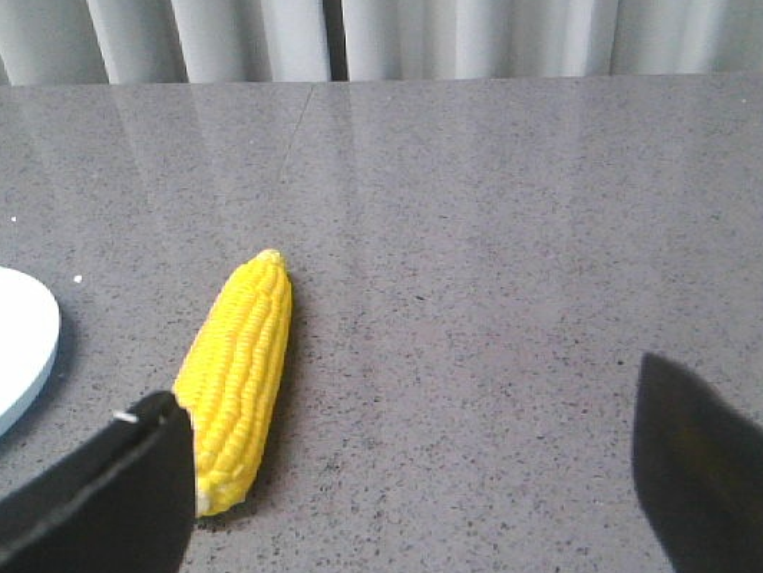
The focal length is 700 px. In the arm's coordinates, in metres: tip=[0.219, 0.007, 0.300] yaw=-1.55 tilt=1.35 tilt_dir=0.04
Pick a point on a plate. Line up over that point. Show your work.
Plate: pixel (5, 320)
Going straight down, the gripper lands: below the image
Error right in the image ≈ -0.263 m
Error up in the image ≈ 0.257 m
Image right, in the arm's axes = (cos(yaw), sin(yaw)) = (cos(-1.55), sin(-1.55)) = (0.021, -1.000)
Image up, in the arm's axes = (-sin(yaw), cos(yaw)) = (1.000, 0.021)
Move = error right * image right + error up * image up = -0.263 * (0.021, -1.000) + 0.257 * (1.000, 0.021) = (0.251, 0.268) m
New position = tip + move = (0.219, 0.007) + (0.251, 0.268) = (0.470, 0.275) m
Length of the move = sqrt(0.251^2 + 0.268^2) = 0.367 m
Already lined up (within 0.02 m)? 0.367 >= 0.02, so no
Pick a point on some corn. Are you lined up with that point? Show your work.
Corn: pixel (225, 385)
Going straight down, the gripper lands: below the image
Error right in the image ≈ -0.099 m
Error up in the image ≈ 0.159 m
Image right, in the arm's axes = (cos(yaw), sin(yaw)) = (cos(-1.55), sin(-1.55)) = (0.021, -1.000)
Image up, in the arm's axes = (-sin(yaw), cos(yaw)) = (1.000, 0.021)
Move = error right * image right + error up * image up = -0.099 * (0.021, -1.000) + 0.159 * (1.000, 0.021) = (0.157, 0.102) m
New position = tip + move = (0.219, 0.007) + (0.157, 0.102) = (0.376, 0.109) m
Length of the move = sqrt(0.157^2 + 0.102^2) = 0.187 m
Lined up (within 0.02 m)? 0.187 >= 0.02, so no
